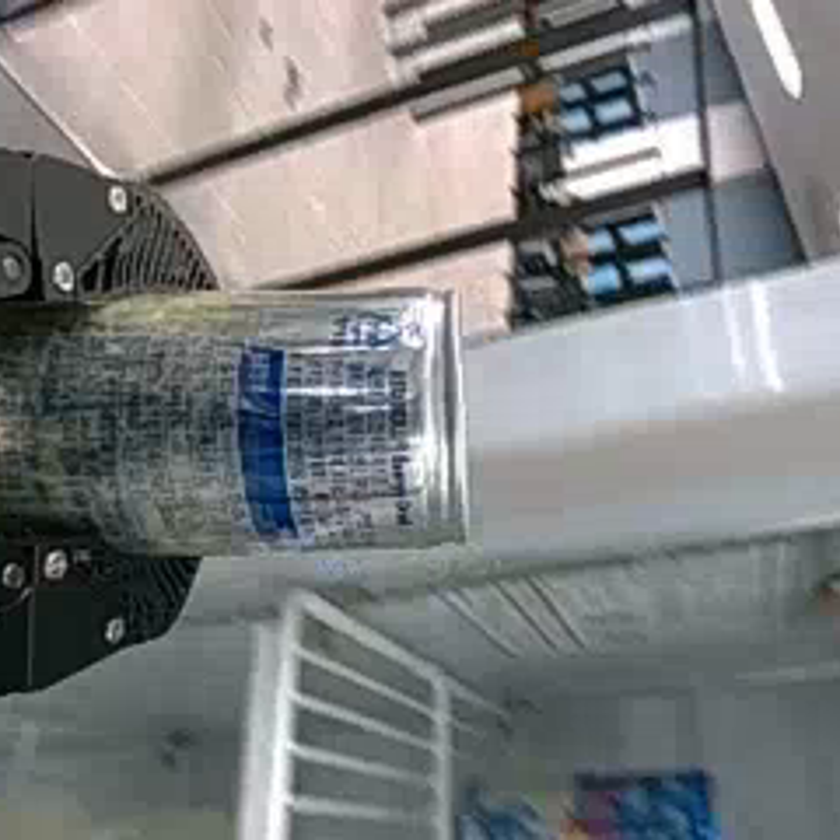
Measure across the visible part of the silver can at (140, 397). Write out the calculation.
True size: about 4.8 cm
Edges: (139, 299), (142, 551)
Apparent size = sqrt((142 - 139)^2 + (551 - 299)^2) = 252 px
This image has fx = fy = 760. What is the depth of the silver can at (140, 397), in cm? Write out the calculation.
Distance from the camera = focal length * true size / apparent size = 760 * 4.8 / 252 = 14.5 cm
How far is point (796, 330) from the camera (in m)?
0.20
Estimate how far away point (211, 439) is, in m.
0.14
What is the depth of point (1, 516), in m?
0.14
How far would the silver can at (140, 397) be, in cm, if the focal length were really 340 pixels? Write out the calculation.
Distance from the camera = focal length * true size / apparent size = 340 * 4.8 / 252 = 6.5 cm
